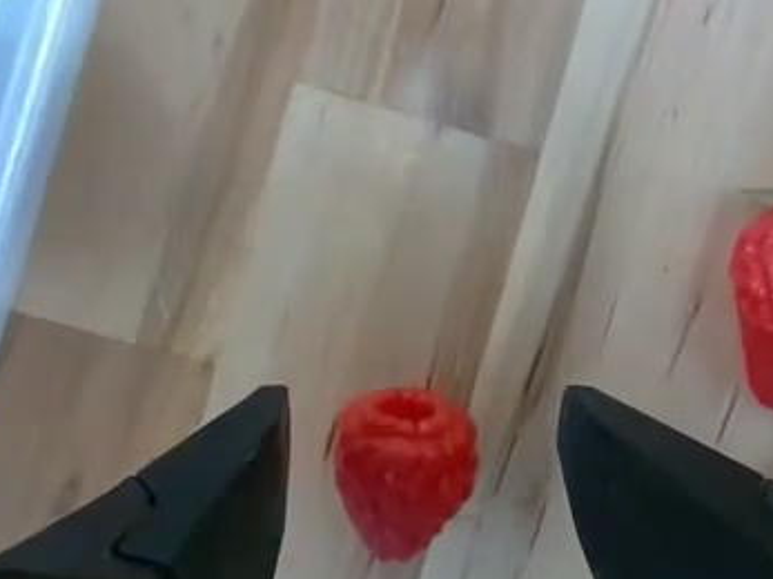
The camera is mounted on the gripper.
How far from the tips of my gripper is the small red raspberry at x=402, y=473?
The small red raspberry at x=402, y=473 is 1.0 cm away.
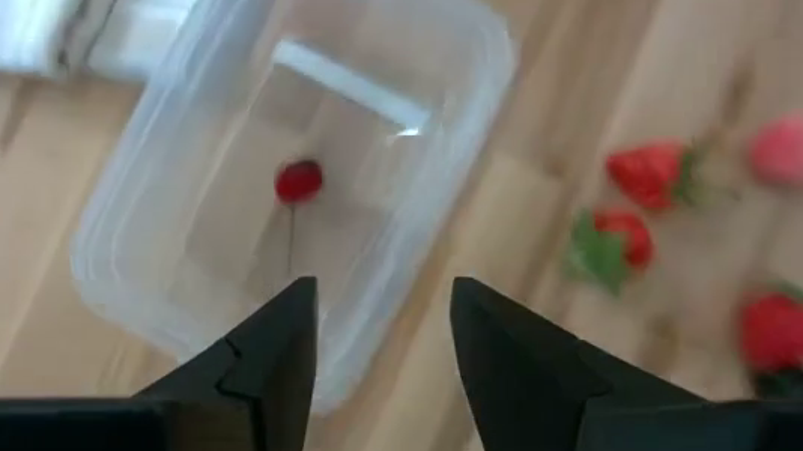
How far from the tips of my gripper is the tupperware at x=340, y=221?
The tupperware at x=340, y=221 is 13.0 cm away.
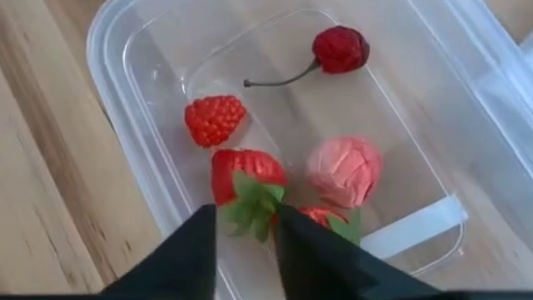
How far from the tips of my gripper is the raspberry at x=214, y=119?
The raspberry at x=214, y=119 is 6.5 cm away.
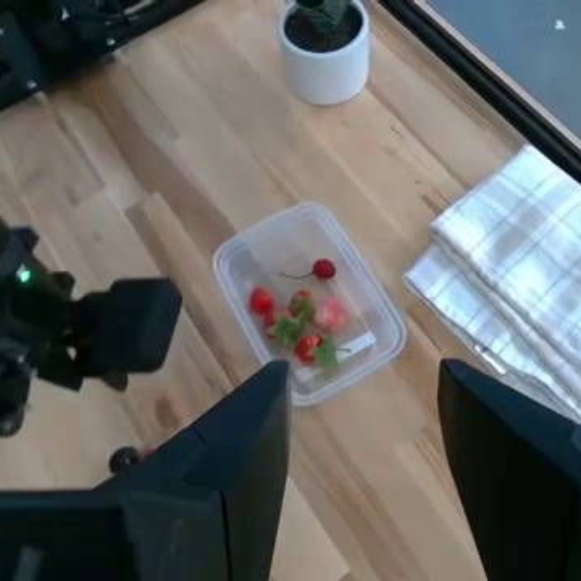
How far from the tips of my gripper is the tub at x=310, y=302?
The tub at x=310, y=302 is 40.6 cm away.
